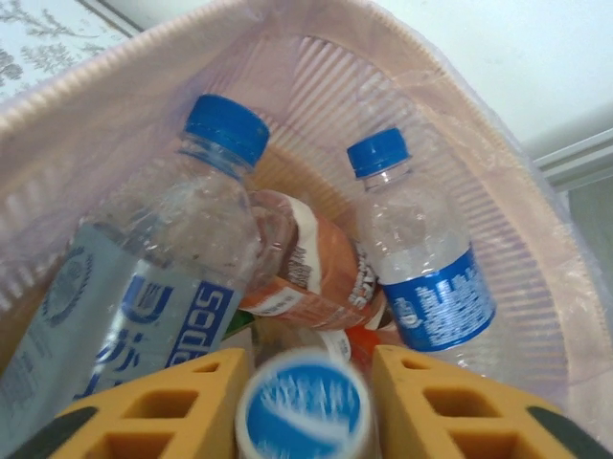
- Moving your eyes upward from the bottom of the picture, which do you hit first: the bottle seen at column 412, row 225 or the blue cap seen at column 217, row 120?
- the bottle
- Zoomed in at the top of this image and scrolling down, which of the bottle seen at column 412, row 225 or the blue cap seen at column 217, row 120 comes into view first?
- the blue cap
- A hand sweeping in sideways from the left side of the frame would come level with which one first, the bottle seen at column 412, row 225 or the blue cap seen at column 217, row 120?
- the blue cap
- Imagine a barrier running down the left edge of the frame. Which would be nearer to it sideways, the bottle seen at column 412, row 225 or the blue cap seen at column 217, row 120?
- the blue cap
